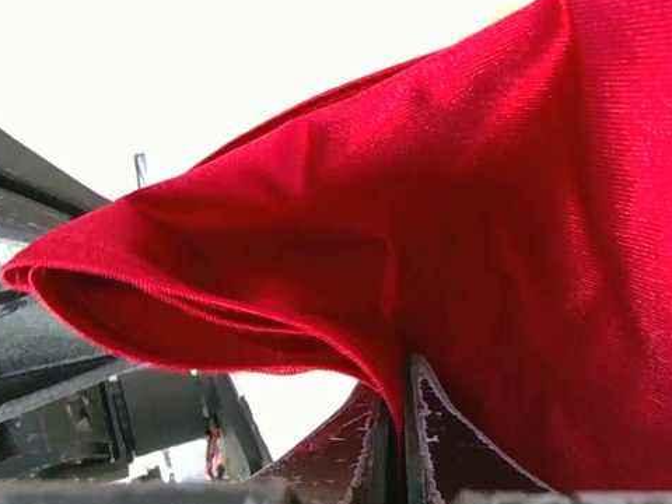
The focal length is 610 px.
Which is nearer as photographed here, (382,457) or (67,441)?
(382,457)

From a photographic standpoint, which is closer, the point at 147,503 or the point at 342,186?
the point at 147,503

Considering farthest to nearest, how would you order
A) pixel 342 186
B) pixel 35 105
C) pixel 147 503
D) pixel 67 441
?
1. pixel 35 105
2. pixel 67 441
3. pixel 342 186
4. pixel 147 503

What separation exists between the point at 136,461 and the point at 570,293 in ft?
1.37

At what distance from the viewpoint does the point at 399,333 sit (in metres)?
0.14

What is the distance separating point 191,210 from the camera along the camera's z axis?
0.436ft

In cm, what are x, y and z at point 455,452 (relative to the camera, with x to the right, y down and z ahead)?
(1.7, 2.8, 8.3)

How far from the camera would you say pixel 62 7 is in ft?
1.87

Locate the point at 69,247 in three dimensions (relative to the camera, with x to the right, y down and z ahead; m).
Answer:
(-0.051, -0.001, 0.125)

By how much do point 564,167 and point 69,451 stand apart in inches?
14.63

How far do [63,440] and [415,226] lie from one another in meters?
0.34

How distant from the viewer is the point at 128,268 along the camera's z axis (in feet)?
0.40

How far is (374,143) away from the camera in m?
0.13

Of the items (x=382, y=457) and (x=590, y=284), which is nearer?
(x=382, y=457)

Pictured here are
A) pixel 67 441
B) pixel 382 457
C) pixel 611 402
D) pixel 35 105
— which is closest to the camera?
pixel 382 457

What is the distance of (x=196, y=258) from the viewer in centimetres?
13.4

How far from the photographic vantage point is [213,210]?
0.434ft

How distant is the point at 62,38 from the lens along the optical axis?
0.58 meters

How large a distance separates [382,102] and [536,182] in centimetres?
3.5

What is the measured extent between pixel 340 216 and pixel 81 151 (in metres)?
0.59

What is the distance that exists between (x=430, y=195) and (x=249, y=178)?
0.04 m

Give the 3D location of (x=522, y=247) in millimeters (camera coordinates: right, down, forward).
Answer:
(40, -1, 125)

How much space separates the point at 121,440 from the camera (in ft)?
1.40
